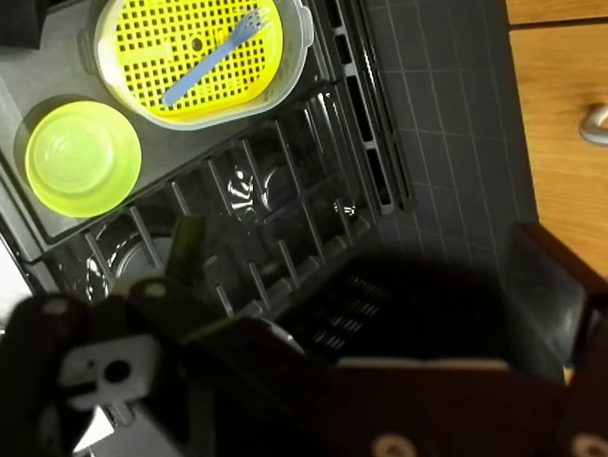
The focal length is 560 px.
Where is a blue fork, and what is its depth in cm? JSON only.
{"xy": [211, 64], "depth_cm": 65.7}
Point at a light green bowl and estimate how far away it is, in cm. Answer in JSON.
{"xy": [82, 159], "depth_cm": 60.8}
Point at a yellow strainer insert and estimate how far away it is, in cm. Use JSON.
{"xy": [143, 71], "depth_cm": 61.2}
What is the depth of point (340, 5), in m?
0.784
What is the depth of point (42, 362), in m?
0.092
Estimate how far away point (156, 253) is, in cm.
71.7
